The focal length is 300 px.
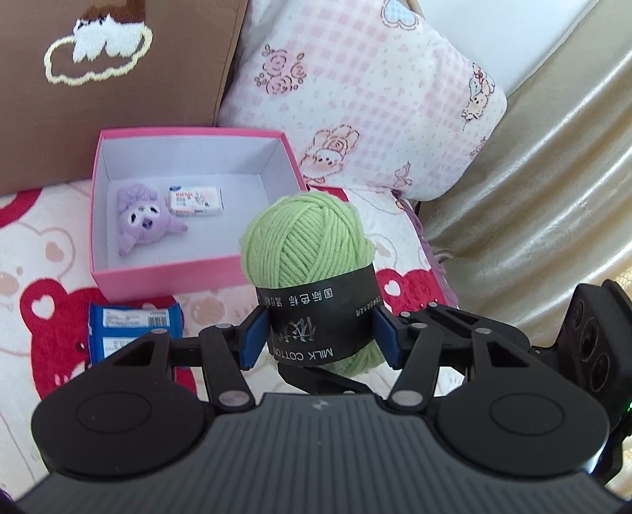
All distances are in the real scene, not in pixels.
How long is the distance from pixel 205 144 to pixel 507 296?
2.730ft

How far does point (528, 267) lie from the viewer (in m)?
0.670

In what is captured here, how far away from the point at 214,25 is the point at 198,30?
0.069 ft

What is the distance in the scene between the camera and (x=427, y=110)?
1.665 ft

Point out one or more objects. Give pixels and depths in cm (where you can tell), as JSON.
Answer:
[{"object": "yarn", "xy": [306, 253], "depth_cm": 13.5}, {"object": "bed", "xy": [23, 253]}, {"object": "blue packet", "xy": [134, 324], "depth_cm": 29.9}, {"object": "small white packet", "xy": [195, 201], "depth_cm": 41.4}, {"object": "purple plush", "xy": [146, 219], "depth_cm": 34.8}]

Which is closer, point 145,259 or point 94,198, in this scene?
point 94,198

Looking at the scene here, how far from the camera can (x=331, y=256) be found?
0.443ft

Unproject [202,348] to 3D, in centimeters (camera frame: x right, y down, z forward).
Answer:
(-3.7, 3.3, 8.4)

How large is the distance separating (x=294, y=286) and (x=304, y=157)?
41.6 centimetres

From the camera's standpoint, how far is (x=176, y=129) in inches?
13.90

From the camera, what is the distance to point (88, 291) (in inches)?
11.63

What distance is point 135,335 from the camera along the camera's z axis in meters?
0.293

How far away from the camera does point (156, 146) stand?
36.1 centimetres

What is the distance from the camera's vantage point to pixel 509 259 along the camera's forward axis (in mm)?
722

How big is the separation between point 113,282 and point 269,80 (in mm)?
340

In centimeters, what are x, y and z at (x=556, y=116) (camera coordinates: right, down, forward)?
(67.3, -35.7, 56.7)

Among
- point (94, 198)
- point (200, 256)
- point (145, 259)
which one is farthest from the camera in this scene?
point (200, 256)

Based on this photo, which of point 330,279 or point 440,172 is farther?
point 440,172
